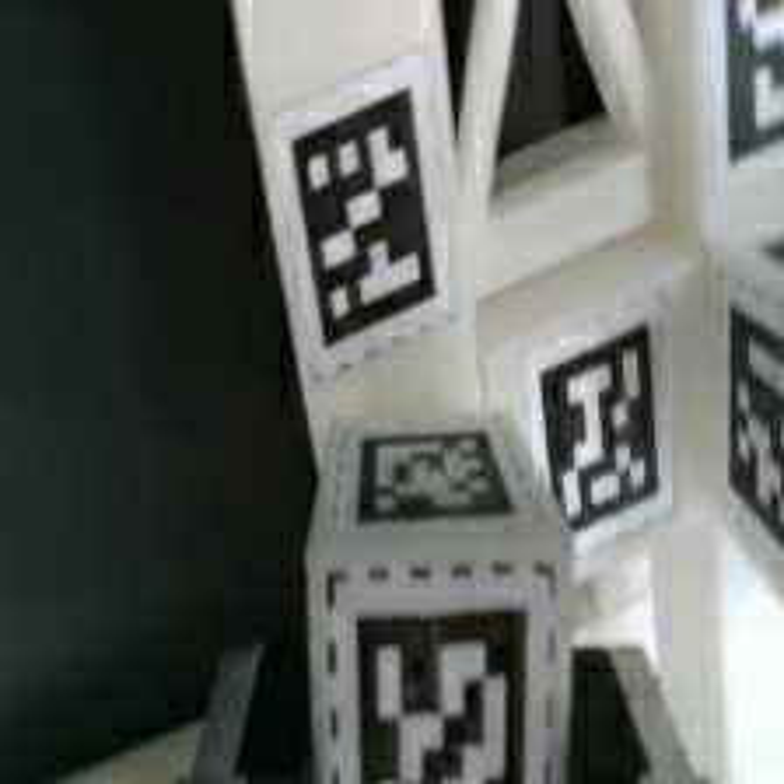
Tell me the width of the square tag located at (358, 166) in the real world. Use cm. Roughly is fine. Just the number. 3
Depth to the white tagged chair block located at (439, 558), please. Use cm. Roughly is fine. Just the number. 6
Please report the distance between the lens and the square tag located at (358, 166). Use cm. Roughly is fine. Just the number. 9
How far from the white tagged chair block located at (439, 558) is the square tag located at (358, 166)? Use cm. Roughly is fine. Just the number. 4
